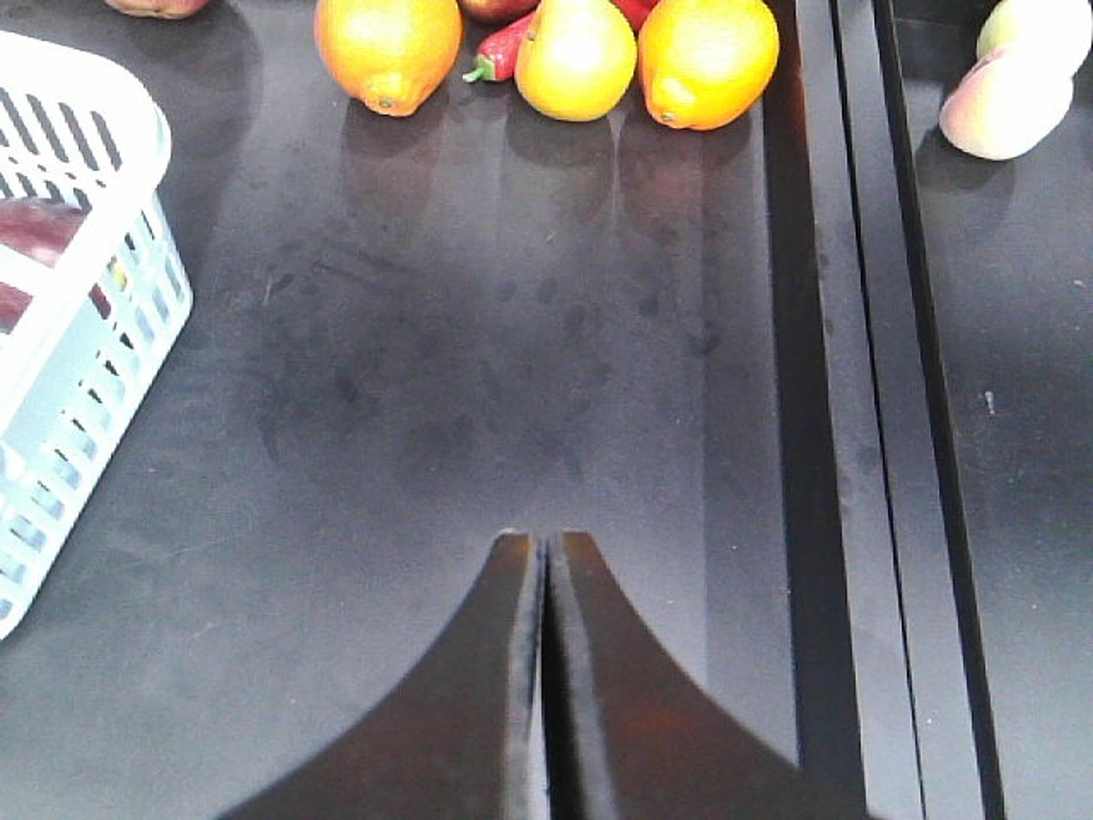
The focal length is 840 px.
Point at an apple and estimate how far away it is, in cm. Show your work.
Position in the image: (1011, 101)
Opposite edges: (967, 75), (1043, 136)
Size in pixels = √((1043 - 967)² + (136 - 75)²) = 97 px
True size ≈ 6.7 cm
Distance from the camera = focal length × true size / size in pixels = 840 × 6.7 / 97 = 58.0 cm
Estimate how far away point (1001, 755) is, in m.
0.409
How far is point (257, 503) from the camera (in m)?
0.449
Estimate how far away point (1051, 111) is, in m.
0.575
